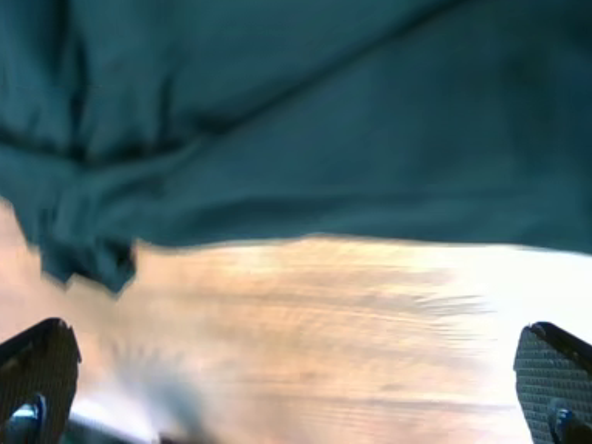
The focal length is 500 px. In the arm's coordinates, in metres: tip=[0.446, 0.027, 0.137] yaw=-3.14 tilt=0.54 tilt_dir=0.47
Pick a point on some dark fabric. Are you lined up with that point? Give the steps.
Dark fabric: at (428, 64)
Spot straight below the gripper: (472, 54)
Gap right in the picture ≈ -0.016 m
Gap up in the picture ≈ -0.008 m
Picture right, in the arm's axes = (cos(yaw), sin(yaw)) = (cos(-3.14), sin(-3.14)) = (-1.000, -0.002)
Picture up, in the arm's axes = (-sin(yaw), cos(yaw)) = (0.002, -1.000)
Move = gap right · picture right + gap up · picture up = -0.016 · (-1.000, -0.002) + (-0.008) · (0.002, -1.000) = (0.016, 0.008) m
New position = tip + move = (0.446, 0.027) + (0.016, 0.008) = (0.462, 0.035) m
Distance to move = √(0.016² + 0.008²) = 0.018 m
Lined up (within 0.02 m)? 0.018 < 0.02, so yes
